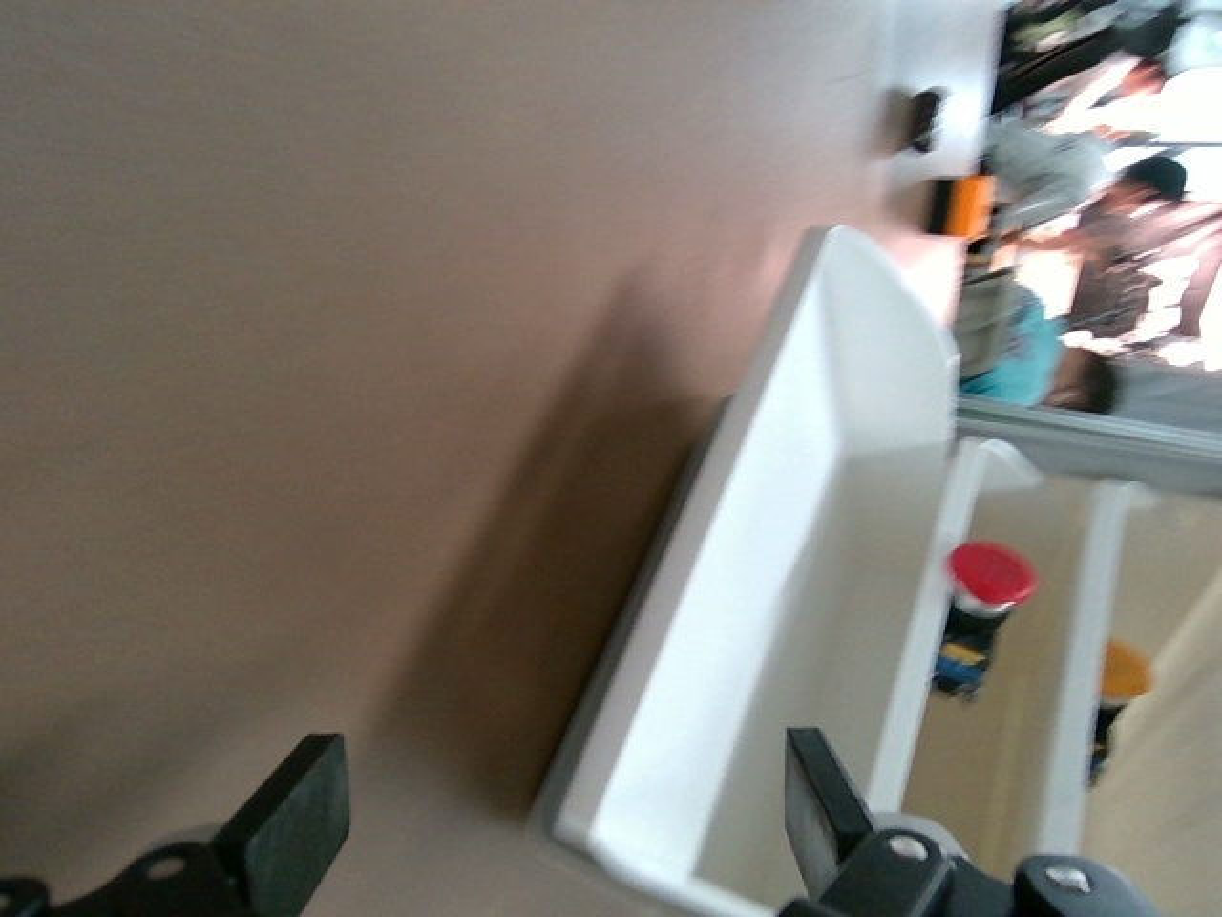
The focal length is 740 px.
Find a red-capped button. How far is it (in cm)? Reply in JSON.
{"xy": [986, 568], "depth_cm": 34.4}
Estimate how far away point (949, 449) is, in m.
0.408
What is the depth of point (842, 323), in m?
0.369
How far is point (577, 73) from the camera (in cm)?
27.9
